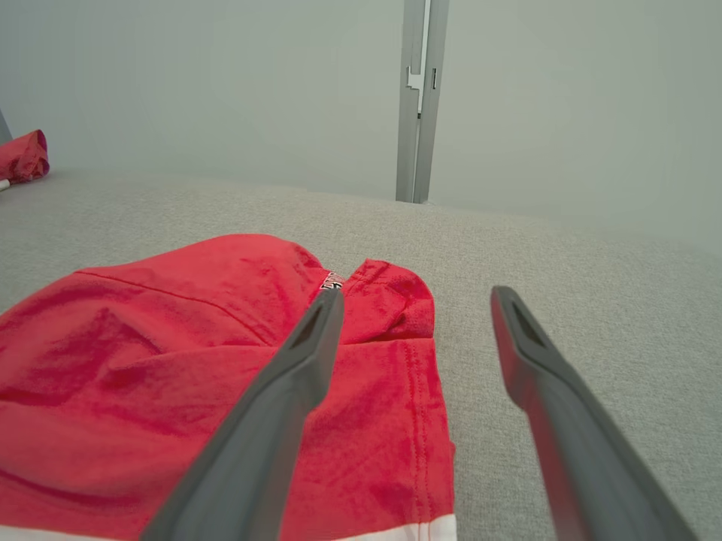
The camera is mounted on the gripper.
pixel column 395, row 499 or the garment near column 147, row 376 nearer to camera Pretty sure it's pixel column 395, row 499.
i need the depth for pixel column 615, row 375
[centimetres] About 23.5 cm.
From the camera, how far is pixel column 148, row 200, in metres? Maybe 0.460 m.
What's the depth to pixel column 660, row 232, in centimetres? Around 70.7 cm.
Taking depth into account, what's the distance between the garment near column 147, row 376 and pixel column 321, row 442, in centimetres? Somewhere around 9.6 cm.
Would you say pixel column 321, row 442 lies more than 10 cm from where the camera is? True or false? true
